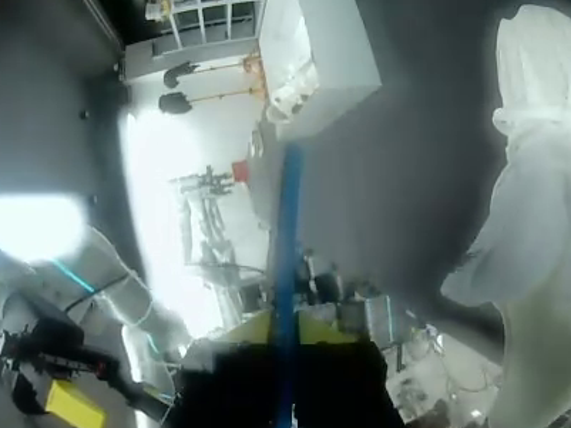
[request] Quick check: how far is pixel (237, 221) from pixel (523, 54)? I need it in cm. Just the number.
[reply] 448.4
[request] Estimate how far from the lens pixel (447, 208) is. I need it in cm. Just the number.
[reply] 32.4
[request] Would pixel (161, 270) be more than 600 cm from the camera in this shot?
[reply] No
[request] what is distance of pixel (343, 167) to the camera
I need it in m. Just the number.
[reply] 0.626
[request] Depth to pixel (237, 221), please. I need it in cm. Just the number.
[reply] 451.7
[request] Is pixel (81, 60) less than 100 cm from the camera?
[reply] No
